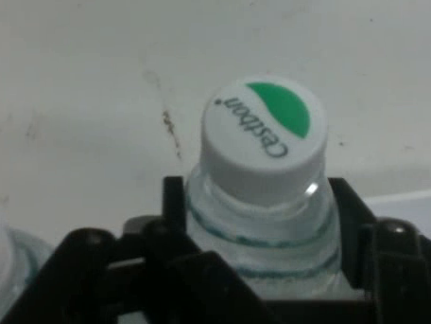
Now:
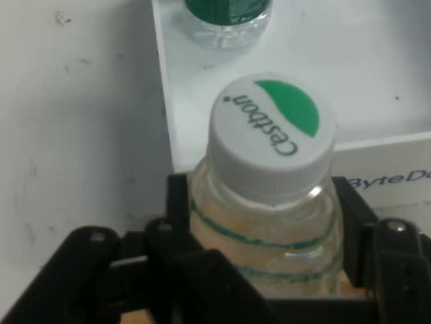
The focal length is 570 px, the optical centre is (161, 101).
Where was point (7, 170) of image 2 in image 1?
out of view
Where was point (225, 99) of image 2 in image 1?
moved
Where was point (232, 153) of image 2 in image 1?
moved
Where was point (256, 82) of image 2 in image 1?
moved
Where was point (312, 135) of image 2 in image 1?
moved
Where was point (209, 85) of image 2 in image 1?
out of view
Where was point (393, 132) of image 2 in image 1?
out of view
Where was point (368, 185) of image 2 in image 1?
out of view
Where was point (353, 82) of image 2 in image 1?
out of view
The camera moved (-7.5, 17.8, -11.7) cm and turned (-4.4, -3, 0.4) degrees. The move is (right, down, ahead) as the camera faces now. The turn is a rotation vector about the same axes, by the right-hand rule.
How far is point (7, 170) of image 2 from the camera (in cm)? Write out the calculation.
Match in image 1: out of view, so can't triangulate
Estimated depth ≈ 36.5 cm
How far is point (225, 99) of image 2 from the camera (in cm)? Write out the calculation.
Match in image 1: it moved, so can't triangulate
Estimated depth ≈ 15.5 cm
